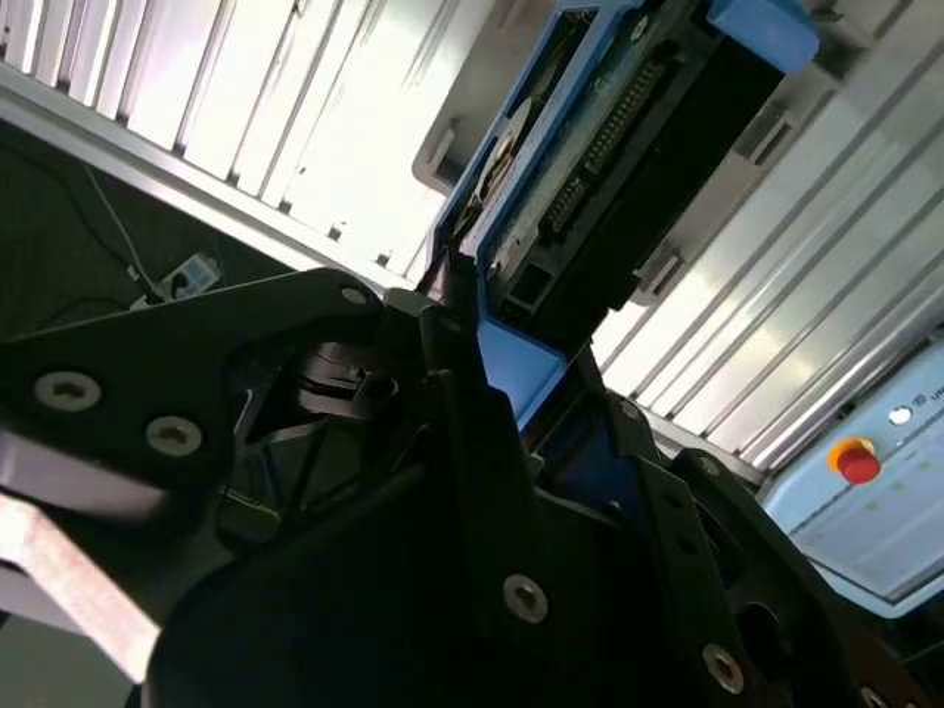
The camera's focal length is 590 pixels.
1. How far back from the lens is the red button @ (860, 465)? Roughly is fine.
about 47 cm
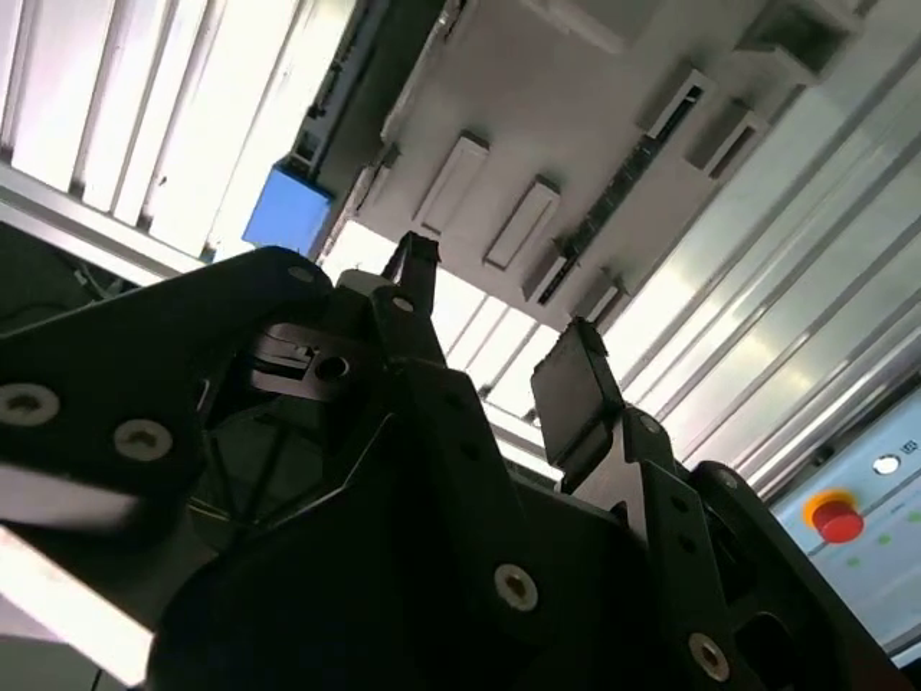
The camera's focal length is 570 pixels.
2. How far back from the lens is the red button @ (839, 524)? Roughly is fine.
about 39 cm
